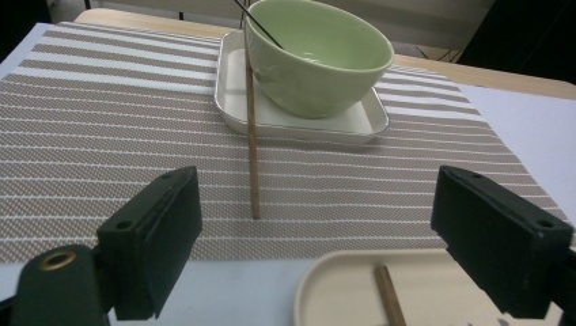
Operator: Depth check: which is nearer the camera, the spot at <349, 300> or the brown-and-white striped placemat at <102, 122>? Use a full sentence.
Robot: Of the spot at <349, 300> and the brown-and-white striped placemat at <102, 122>, the one in front from the camera's view is the spot at <349, 300>.
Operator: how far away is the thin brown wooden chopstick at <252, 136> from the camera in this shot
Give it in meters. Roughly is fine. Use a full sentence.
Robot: The thin brown wooden chopstick at <252, 136> appears at a camera distance of 0.23 meters.
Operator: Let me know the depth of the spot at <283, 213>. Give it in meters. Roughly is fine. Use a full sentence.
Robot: Along the camera's viewing axis, the spot at <283, 213> is 0.19 meters out.
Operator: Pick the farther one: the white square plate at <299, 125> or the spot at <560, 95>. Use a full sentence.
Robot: Of the white square plate at <299, 125> and the spot at <560, 95>, the camera is farther from the spot at <560, 95>.
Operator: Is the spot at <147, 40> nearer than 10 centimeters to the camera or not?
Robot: No.
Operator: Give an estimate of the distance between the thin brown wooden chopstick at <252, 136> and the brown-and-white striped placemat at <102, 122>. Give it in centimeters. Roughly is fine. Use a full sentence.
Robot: The thin brown wooden chopstick at <252, 136> and the brown-and-white striped placemat at <102, 122> are 11 centimeters apart.
